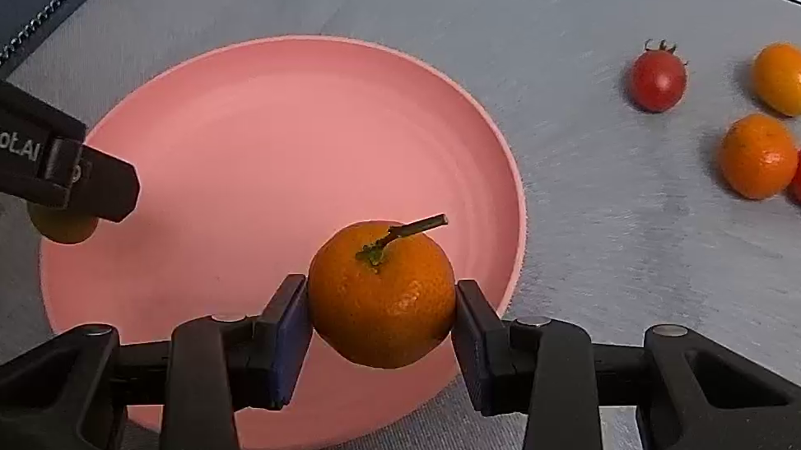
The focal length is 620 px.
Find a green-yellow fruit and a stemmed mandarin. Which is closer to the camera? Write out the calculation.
Green-yellow fruit: pixel (62, 225), depth ≈ 17.1 cm
Stemmed mandarin: pixel (383, 294), depth ≈ 12.4 cm
Comparison: 12.4 < 17.1
Closer to the camera: stemmed mandarin
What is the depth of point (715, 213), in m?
0.253
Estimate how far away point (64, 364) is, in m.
0.080
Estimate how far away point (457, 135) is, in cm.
26.6
